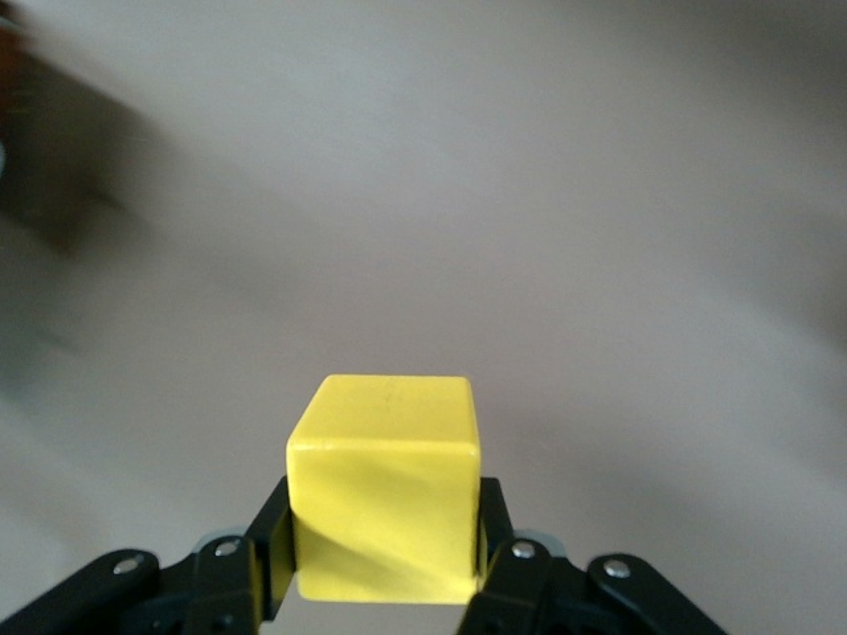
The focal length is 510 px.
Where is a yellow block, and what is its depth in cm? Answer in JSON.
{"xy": [384, 449], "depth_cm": 13.2}
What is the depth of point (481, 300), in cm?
47.8
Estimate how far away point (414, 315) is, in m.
0.490
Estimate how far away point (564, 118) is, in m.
0.446
